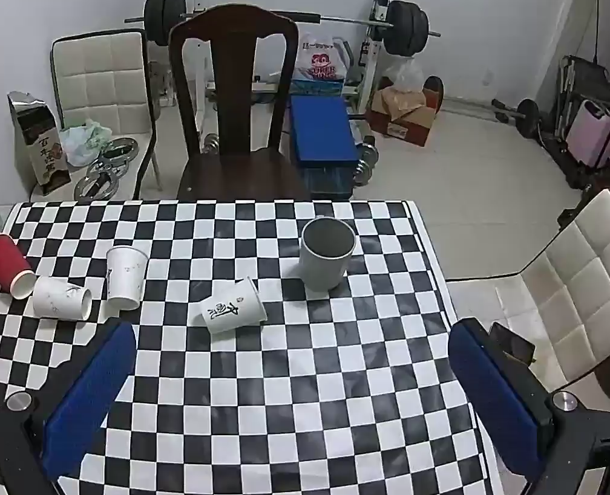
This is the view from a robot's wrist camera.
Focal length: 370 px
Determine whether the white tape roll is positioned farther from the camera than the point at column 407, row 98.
White tape roll not found.
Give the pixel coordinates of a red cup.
column 6, row 265
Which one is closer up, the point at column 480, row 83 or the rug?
Not in this picture.
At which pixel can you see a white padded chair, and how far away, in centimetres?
column 592, row 287, 81 cm
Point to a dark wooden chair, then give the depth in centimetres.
column 235, row 106, 121 cm
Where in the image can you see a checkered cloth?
column 295, row 408
